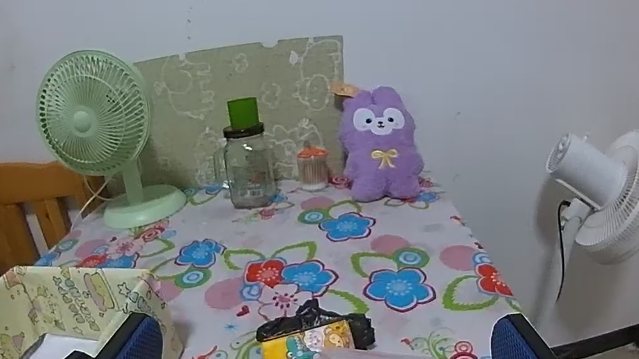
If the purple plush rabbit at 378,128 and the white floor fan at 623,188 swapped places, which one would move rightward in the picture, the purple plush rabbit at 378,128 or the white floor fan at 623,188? The purple plush rabbit
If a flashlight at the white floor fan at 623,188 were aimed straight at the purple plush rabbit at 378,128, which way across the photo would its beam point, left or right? Left
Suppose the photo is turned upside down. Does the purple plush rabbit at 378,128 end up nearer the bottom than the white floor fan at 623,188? Yes
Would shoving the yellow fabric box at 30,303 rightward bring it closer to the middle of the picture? Yes
